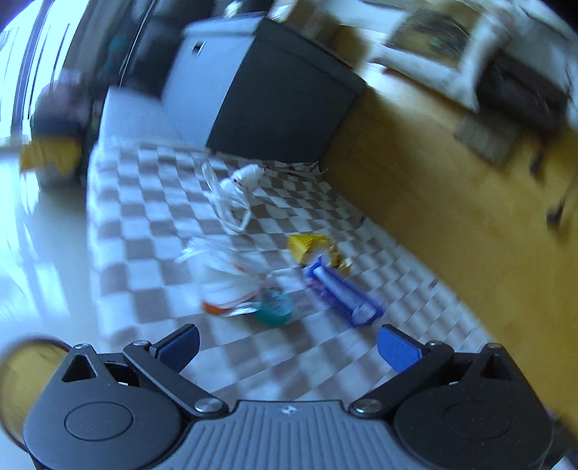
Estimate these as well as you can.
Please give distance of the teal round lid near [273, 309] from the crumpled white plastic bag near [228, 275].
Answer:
Roughly 61mm
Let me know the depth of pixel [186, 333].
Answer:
Roughly 121mm
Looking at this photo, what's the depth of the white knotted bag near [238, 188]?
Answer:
Roughly 417mm
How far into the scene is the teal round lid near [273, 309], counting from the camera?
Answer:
Roughly 291mm
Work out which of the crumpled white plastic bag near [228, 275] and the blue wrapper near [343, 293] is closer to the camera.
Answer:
The crumpled white plastic bag
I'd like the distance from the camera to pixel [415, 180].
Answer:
Roughly 566mm
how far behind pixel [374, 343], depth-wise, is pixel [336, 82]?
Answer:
Roughly 215mm
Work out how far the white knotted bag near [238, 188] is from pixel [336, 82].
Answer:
Roughly 420mm
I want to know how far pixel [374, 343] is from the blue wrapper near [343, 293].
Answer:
Roughly 88mm
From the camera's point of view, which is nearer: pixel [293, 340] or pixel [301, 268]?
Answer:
Pixel [293, 340]
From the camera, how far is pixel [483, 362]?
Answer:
Roughly 71mm
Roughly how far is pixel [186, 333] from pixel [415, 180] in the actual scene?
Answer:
Roughly 610mm
